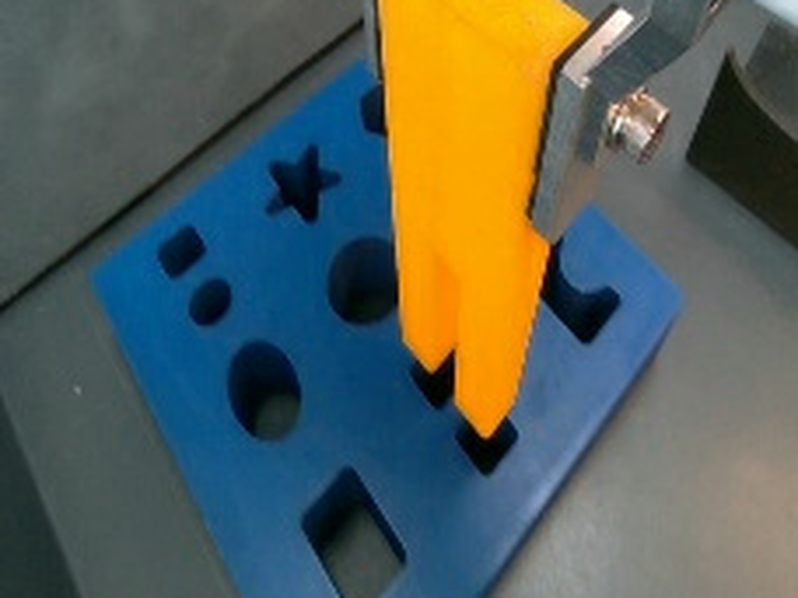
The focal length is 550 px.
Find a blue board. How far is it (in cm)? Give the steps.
Location: (267, 299)
Opposite edges: (144, 235), (540, 512)
Apparent size = √((540 − 144)² + (512 − 235)²) = 483 px
Real size ≈ 23.6 cm
Depth = focal length × real size ÷ apparent size = 550 × 23.6 ÷ 483 = 26.9 cm
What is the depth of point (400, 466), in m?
0.25
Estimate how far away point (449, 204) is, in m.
0.16
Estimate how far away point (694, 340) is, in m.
0.33
